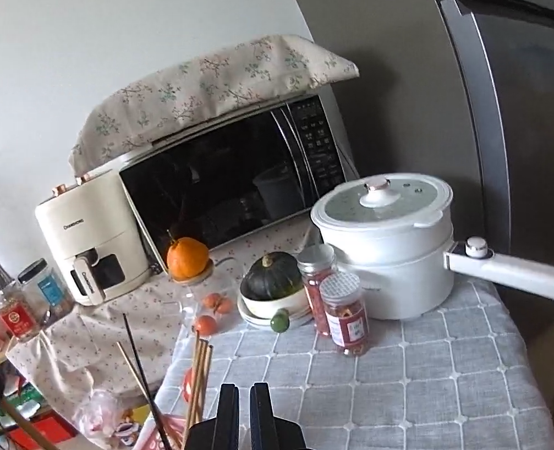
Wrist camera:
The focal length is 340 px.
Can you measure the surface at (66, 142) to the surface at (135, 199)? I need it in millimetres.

436 mm

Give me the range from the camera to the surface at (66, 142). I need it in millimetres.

Estimated at 846 mm.

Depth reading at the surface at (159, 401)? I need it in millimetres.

The depth is 491 mm.

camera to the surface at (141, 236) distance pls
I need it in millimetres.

790 mm, roughly.

